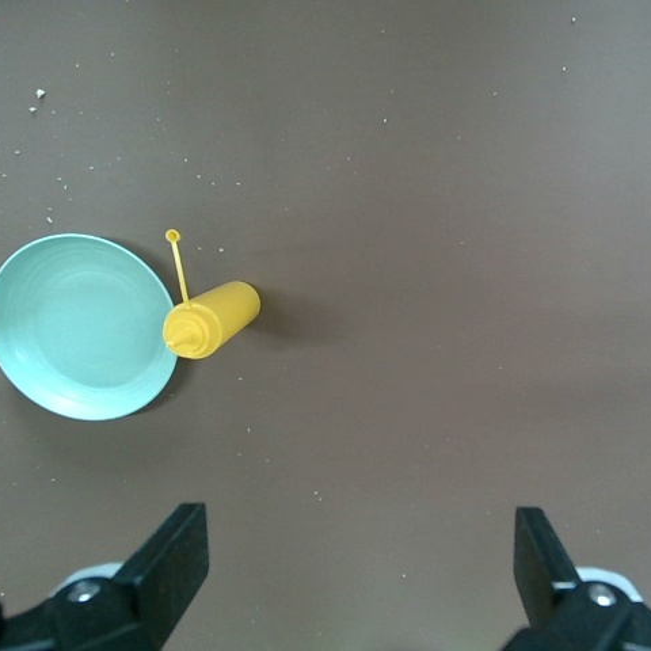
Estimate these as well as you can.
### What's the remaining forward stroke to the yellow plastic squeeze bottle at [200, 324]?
About 26 centimetres along the axis.

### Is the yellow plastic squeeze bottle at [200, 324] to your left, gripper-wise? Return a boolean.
True

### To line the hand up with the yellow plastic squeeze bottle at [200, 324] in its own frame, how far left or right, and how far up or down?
Shift 15 centimetres left and 3 centimetres up.

